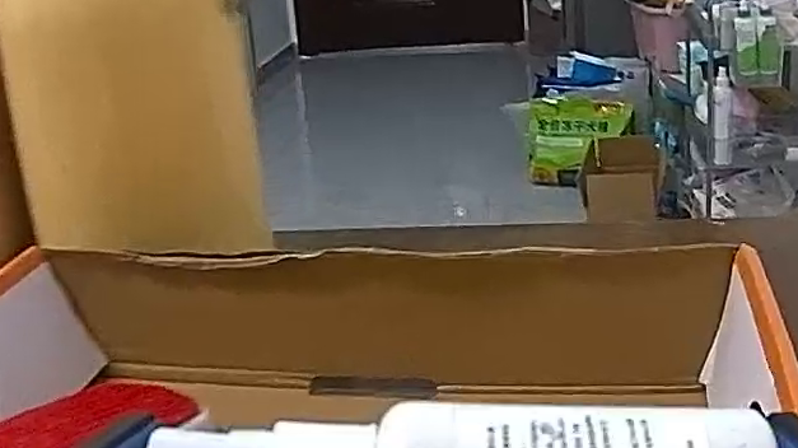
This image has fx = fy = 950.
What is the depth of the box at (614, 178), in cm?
218.0
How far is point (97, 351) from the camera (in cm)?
43.7
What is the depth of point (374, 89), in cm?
412.3
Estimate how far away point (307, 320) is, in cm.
41.4
